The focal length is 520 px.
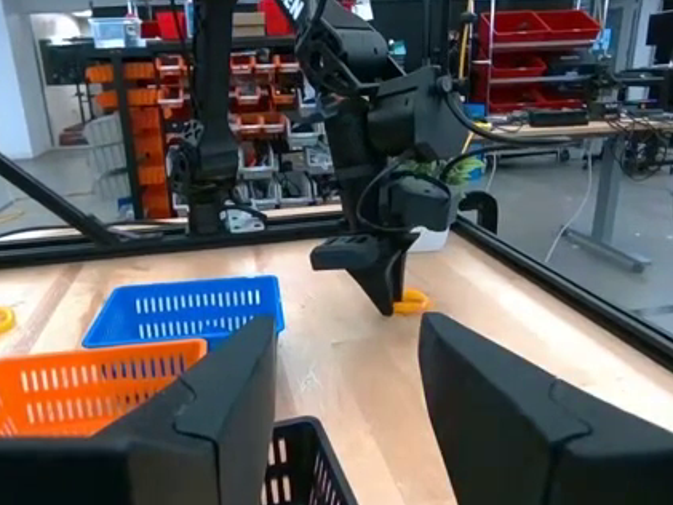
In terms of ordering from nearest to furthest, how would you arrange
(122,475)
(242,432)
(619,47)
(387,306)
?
(122,475)
(242,432)
(387,306)
(619,47)

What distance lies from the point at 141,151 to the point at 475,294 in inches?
93.98

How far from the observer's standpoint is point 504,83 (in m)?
4.893

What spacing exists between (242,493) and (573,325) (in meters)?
0.490

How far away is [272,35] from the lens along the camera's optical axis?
2.174 meters

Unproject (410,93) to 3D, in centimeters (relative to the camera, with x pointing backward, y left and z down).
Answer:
(-42.2, -5.9, -13.0)

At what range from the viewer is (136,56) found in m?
2.389

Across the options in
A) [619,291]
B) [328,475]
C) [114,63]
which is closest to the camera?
[328,475]

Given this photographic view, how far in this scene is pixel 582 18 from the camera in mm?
4717

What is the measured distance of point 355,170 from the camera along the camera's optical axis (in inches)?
18.88

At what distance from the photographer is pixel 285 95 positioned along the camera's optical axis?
7.494 feet

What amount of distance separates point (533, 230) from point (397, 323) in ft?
10.350

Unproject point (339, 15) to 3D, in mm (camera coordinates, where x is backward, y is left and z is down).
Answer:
(-460, -2, -215)

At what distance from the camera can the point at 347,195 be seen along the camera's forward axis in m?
0.489

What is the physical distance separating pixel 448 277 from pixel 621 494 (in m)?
0.579

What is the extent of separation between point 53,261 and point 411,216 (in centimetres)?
51.1

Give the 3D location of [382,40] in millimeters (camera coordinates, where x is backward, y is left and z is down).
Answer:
(-474, -42, -196)

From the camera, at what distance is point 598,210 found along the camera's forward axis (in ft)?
10.028

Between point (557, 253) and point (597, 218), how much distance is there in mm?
306

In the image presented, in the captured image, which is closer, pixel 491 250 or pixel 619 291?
pixel 491 250

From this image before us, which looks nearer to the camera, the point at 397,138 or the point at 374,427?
the point at 374,427

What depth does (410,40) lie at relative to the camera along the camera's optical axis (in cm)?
475.9
